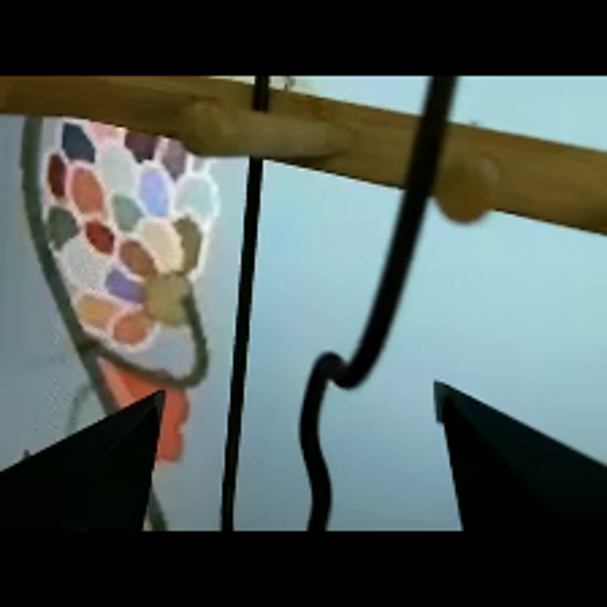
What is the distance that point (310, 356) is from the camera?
219mm

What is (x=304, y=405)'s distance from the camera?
224mm

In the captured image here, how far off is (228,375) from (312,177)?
0.251 ft

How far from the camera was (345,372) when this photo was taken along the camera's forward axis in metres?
0.217

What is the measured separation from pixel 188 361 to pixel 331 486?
0.068 m

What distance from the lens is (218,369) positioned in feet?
0.772

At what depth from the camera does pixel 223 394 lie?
0.775 ft

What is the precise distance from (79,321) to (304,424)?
96mm

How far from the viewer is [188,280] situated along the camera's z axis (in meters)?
0.232

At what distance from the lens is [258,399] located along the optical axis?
0.750ft

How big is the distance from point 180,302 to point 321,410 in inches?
2.51

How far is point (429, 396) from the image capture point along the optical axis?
0.208m

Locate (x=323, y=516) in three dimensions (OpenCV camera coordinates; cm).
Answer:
(1.4, 7.1, 22.8)

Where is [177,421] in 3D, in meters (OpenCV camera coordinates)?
(-0.040, 0.041, 0.245)

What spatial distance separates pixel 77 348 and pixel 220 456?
0.232ft

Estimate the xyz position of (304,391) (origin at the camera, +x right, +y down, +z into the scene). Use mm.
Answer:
(7, 27, 223)

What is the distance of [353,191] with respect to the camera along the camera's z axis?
204 mm
